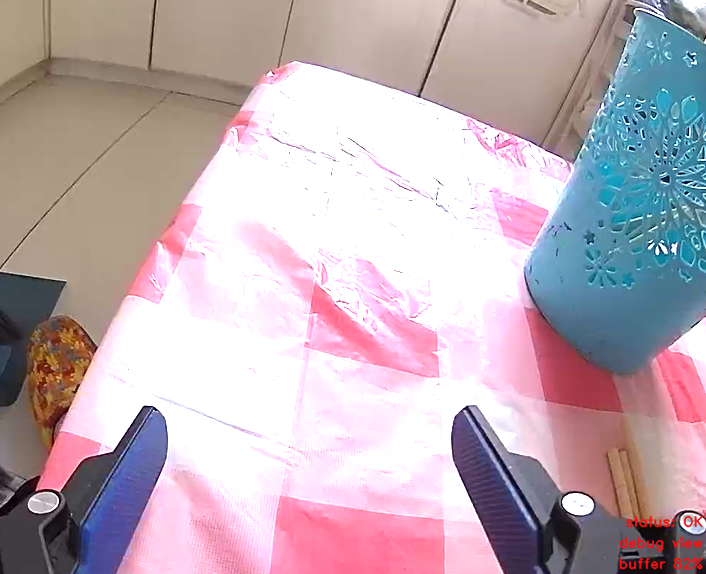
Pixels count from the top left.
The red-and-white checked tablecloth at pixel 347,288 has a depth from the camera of 18.9 centimetres.
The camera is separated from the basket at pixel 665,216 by 15.2 centimetres.
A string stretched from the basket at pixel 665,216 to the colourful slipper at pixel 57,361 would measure 57.6 centimetres.
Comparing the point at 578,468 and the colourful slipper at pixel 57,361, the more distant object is the colourful slipper at pixel 57,361.
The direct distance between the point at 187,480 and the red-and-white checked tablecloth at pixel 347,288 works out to 10.3 centimetres.
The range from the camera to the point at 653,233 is 15.9 centimetres.
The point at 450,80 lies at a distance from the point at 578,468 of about 106.6 centimetres.
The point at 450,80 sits 103.0 centimetres from the camera.
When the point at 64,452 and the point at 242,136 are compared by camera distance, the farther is the point at 242,136.
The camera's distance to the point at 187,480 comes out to 11.4 centimetres.
